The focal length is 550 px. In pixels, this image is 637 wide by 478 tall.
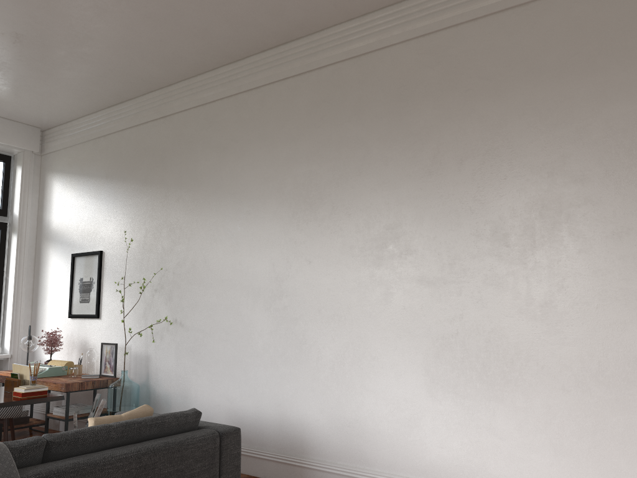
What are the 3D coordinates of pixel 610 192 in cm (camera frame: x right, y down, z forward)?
(186, -38, 351)

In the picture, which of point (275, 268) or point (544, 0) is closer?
point (544, 0)

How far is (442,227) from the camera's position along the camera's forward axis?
415 cm

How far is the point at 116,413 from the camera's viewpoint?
14.7 feet

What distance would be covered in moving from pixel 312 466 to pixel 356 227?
203 cm

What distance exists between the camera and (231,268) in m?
5.40

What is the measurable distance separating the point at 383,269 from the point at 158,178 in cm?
308

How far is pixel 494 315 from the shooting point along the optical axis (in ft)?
12.7

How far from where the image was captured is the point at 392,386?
4.27 metres

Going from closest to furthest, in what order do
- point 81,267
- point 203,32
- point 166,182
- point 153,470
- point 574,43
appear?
point 153,470, point 574,43, point 203,32, point 166,182, point 81,267

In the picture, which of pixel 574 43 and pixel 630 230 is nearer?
pixel 630 230

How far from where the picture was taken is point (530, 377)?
3.68 m

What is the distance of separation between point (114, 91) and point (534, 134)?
474cm

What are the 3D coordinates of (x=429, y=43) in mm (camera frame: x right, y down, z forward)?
(879, -1644, 4365)

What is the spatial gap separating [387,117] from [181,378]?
10.9ft

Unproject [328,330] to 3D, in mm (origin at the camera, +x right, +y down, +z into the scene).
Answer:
(82, 674, 4666)

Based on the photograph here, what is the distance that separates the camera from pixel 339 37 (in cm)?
486

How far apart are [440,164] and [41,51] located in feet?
13.3

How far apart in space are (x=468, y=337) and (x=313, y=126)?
2.30 metres

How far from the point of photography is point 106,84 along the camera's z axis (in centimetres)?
620

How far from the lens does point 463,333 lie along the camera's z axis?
3.98 meters

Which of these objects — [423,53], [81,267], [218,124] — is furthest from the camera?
[81,267]

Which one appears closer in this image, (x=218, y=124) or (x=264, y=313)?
(x=264, y=313)
